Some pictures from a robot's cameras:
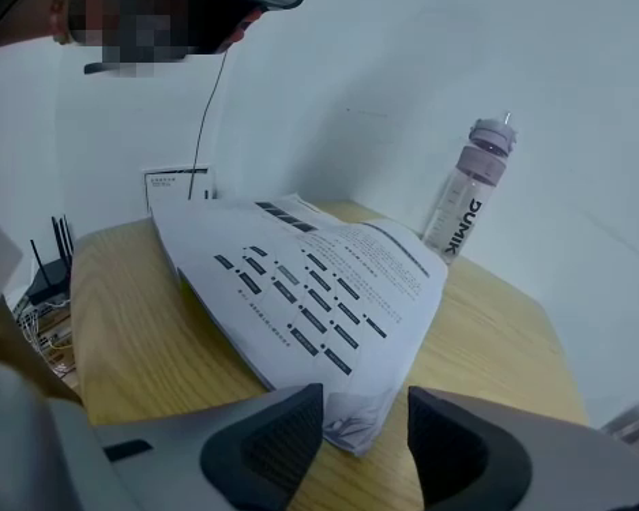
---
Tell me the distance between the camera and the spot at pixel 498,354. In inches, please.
Around 6.3 inches.
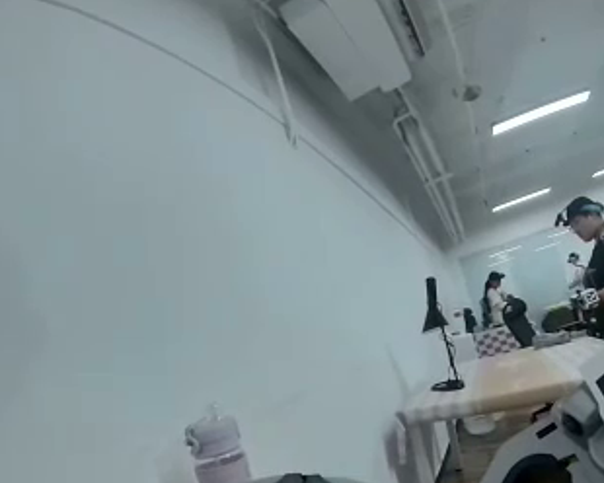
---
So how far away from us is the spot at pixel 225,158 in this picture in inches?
Depth: 37.7 inches.
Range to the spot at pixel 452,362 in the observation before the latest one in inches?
5.7 inches.
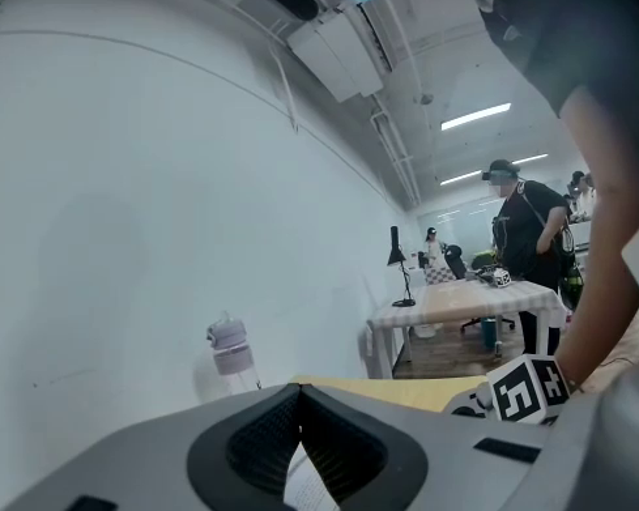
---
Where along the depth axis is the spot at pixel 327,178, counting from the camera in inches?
It's 57.1 inches away.
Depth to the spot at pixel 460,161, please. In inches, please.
178.9 inches from the camera.
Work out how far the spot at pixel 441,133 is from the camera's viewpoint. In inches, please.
It's roughly 140.2 inches from the lens.
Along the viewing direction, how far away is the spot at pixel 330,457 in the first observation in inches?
Maybe 3.2 inches.
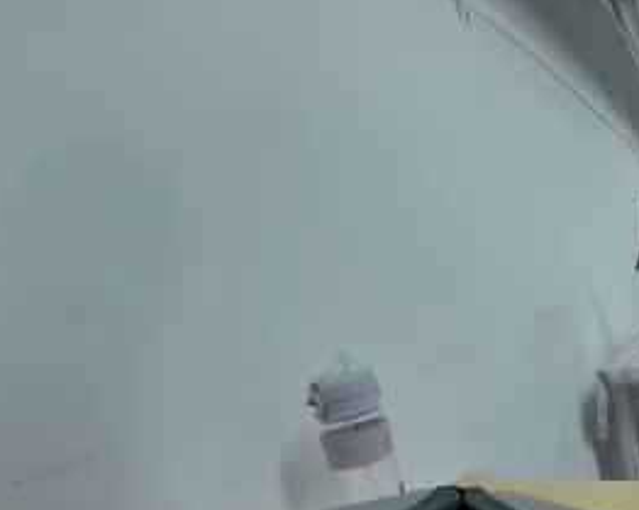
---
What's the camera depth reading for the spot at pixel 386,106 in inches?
Close to 31.8 inches.
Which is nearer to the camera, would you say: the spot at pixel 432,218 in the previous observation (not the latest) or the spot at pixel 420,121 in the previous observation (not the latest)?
The spot at pixel 420,121 in the previous observation (not the latest) is nearer.
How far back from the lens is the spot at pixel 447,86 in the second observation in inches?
124.2 inches.
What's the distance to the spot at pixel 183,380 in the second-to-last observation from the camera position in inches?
Close to 13.6 inches.
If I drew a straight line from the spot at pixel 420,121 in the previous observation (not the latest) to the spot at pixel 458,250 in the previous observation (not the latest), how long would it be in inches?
Around 98.2 inches, point to point.
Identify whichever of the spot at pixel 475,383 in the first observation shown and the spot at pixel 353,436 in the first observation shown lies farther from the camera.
I think the spot at pixel 475,383 in the first observation shown.
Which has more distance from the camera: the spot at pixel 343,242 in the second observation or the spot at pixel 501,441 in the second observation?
Probably the spot at pixel 501,441 in the second observation.
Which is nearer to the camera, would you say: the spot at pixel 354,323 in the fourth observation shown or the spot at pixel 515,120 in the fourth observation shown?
the spot at pixel 354,323 in the fourth observation shown
